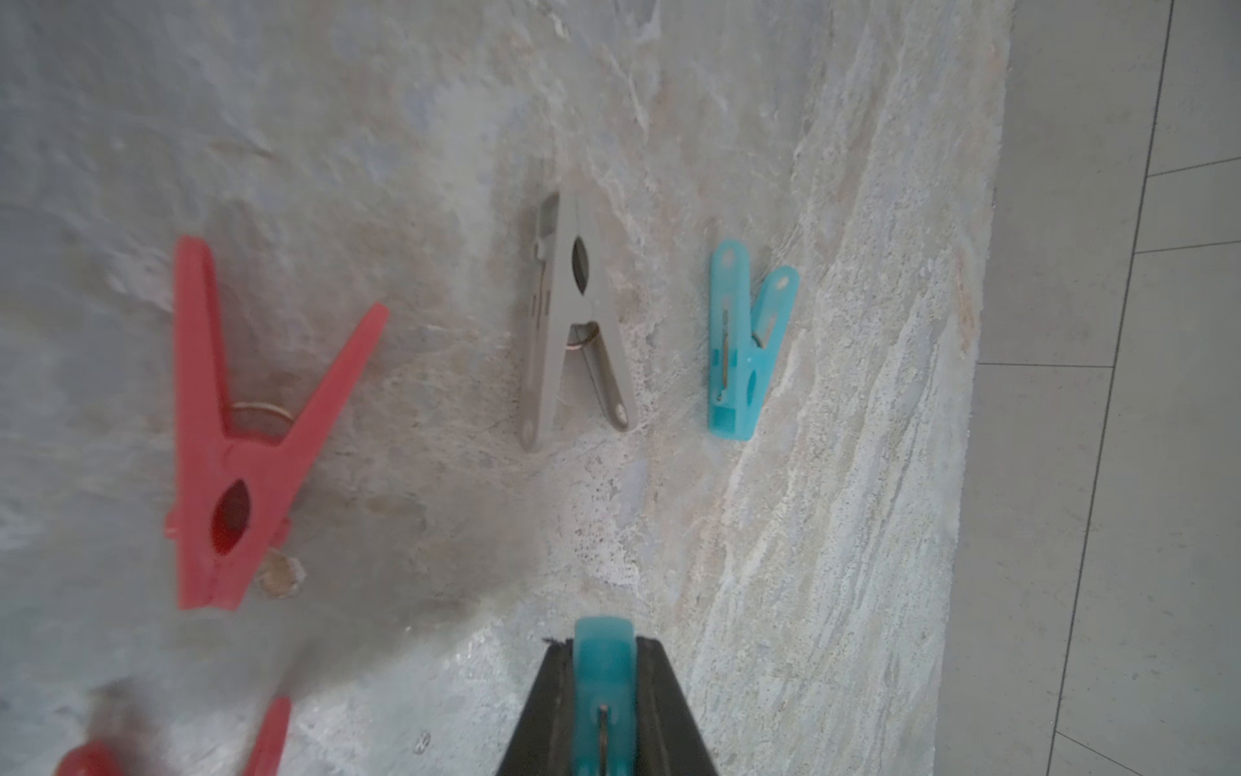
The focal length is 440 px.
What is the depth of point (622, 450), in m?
0.129
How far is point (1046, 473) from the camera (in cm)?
29.0
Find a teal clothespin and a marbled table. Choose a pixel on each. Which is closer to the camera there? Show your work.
Teal clothespin: pixel (594, 672), depth ≈ 8.2 cm
Marbled table: pixel (772, 537), depth ≈ 17.3 cm
Comparison: 8.2 < 17.3
Answer: teal clothespin
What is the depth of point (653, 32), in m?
0.117
